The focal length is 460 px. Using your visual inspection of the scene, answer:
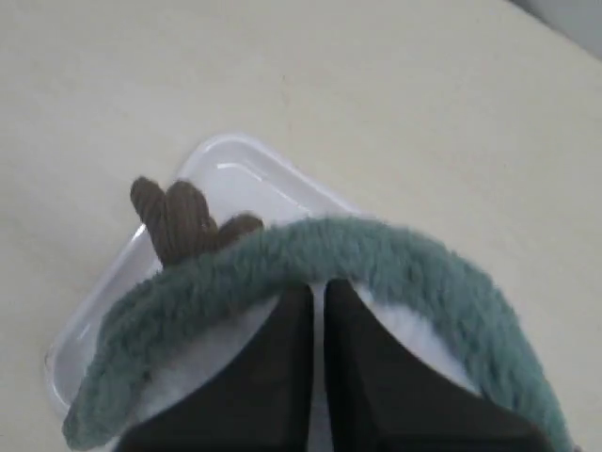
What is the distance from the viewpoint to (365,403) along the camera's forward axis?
6.3cm

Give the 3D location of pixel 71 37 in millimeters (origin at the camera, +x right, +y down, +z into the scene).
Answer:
(-153, -114, 313)

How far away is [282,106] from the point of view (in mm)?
325

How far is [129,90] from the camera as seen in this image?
31.2cm

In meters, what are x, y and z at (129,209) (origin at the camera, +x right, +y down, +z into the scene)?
(-0.109, 0.001, 0.298)

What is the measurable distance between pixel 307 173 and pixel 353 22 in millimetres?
122

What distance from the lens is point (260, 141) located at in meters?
0.312

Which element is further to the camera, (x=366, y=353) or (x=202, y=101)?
(x=202, y=101)

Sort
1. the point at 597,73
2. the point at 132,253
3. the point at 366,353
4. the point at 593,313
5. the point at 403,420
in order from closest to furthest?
the point at 403,420
the point at 366,353
the point at 132,253
the point at 593,313
the point at 597,73

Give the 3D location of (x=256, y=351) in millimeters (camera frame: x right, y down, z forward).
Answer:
(-8, 25, 82)

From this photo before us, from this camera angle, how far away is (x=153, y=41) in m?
0.321

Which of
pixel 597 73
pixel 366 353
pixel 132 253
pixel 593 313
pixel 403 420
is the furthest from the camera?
pixel 597 73

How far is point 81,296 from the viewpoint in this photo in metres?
0.284

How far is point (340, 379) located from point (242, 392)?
0.025 meters

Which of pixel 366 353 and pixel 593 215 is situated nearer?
pixel 366 353

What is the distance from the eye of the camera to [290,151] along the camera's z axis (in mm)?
320

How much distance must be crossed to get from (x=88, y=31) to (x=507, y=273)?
13.05 inches

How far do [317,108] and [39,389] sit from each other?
0.810ft

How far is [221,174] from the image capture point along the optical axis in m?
0.310

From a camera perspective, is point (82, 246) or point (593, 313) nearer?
point (82, 246)

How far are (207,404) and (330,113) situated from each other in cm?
28.4

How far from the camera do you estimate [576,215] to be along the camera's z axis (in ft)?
1.126

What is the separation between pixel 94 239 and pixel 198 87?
0.122 m
